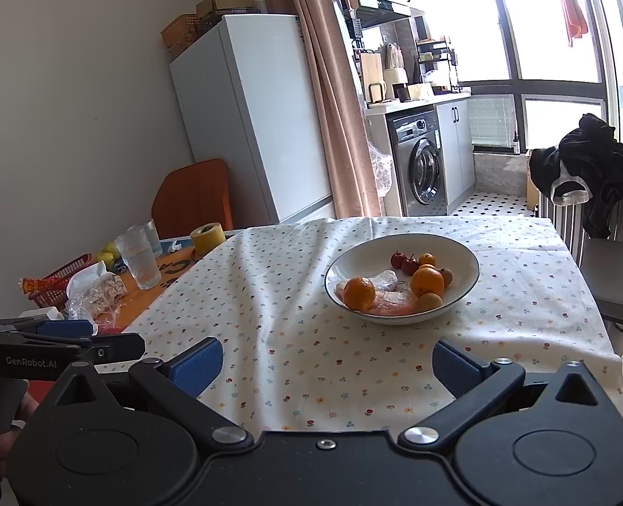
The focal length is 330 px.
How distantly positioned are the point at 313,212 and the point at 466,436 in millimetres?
1364

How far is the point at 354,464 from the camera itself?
0.048 metres

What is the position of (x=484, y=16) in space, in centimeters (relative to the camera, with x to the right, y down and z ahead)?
(141.8, -200.9, 191.7)

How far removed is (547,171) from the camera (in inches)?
38.38

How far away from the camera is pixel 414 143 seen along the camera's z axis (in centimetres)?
184.9

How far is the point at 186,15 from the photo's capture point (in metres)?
1.085

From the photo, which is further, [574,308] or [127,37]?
[127,37]

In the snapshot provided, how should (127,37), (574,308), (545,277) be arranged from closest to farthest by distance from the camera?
(574,308), (545,277), (127,37)

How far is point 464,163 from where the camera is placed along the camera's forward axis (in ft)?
8.016

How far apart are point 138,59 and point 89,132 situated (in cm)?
41.5

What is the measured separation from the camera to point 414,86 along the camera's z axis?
1879mm

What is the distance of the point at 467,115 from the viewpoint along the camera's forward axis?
238.9 cm

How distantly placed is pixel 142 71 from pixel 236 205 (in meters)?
0.829

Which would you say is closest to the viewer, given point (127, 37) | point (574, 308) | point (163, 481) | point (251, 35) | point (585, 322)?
point (163, 481)

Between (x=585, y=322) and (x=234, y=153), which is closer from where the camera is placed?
(x=585, y=322)

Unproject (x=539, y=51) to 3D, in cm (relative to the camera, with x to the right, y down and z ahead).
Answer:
(176.5, -161.5, 173.2)

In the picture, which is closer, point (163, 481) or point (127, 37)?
point (163, 481)

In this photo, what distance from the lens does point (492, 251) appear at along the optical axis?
46.0 centimetres

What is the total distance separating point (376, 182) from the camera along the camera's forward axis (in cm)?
151.8

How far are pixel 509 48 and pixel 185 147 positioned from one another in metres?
2.525

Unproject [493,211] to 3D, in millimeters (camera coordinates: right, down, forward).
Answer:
(1404, -329, 2244)

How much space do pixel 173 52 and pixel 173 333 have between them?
4.574ft

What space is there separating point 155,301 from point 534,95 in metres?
2.865
